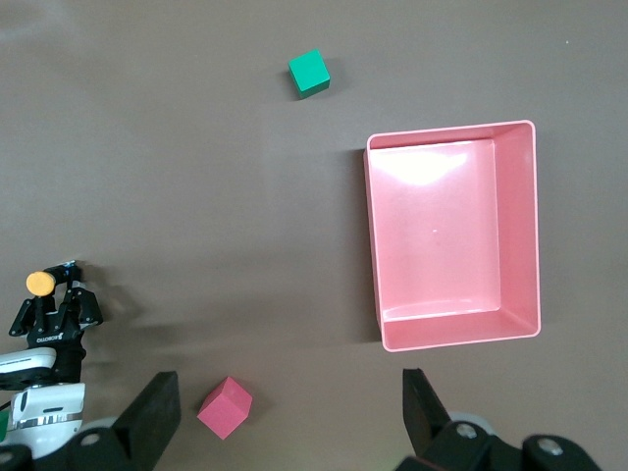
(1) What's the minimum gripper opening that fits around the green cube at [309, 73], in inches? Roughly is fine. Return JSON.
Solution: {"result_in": 2}
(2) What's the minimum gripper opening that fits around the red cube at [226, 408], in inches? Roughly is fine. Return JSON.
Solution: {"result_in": 3}
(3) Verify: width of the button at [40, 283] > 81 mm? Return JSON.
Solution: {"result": false}
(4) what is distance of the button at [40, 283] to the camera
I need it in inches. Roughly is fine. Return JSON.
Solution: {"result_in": 22}
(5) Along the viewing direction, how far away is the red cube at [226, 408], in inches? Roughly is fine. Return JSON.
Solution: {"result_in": 24}
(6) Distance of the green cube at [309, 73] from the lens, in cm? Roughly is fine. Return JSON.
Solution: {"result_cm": 57}
